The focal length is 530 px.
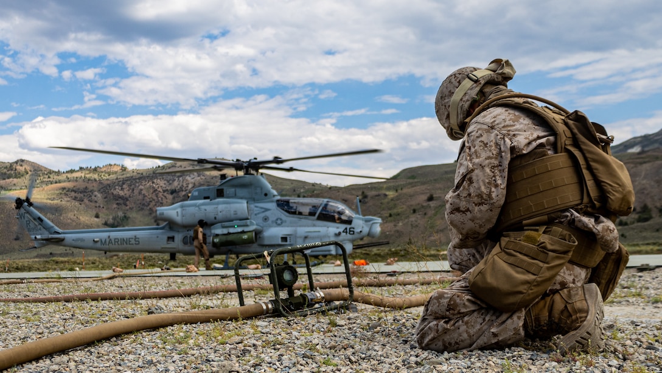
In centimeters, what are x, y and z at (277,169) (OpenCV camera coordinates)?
(-154, -48, 1505)

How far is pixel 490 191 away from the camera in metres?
3.48

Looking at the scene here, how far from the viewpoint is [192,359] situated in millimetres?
3605

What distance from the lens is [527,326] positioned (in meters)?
3.65

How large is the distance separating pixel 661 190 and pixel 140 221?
38.2 metres

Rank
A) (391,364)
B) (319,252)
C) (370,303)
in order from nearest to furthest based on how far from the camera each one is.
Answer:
(391,364) → (370,303) → (319,252)

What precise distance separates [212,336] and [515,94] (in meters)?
3.00

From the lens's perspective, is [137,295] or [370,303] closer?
[370,303]

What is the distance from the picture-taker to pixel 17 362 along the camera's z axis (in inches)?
142

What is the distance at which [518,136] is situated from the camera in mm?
3510

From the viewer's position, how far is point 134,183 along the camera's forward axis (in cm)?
4362

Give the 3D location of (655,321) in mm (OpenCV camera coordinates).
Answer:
(2862, 1188, 4645)

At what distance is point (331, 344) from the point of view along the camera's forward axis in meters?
3.92

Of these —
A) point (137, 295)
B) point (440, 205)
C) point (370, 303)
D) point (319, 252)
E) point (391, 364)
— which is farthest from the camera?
point (440, 205)

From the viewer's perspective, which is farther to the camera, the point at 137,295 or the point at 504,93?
the point at 137,295

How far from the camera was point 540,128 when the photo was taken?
3.60m

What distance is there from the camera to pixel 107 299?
23.9ft

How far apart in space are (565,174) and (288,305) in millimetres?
2944

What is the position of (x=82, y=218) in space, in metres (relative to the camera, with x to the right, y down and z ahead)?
(-15.73, 2.02, 33.34)

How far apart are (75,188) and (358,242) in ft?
75.1

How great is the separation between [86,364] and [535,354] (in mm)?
3068

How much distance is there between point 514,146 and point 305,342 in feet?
6.83

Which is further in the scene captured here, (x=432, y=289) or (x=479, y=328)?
(x=432, y=289)
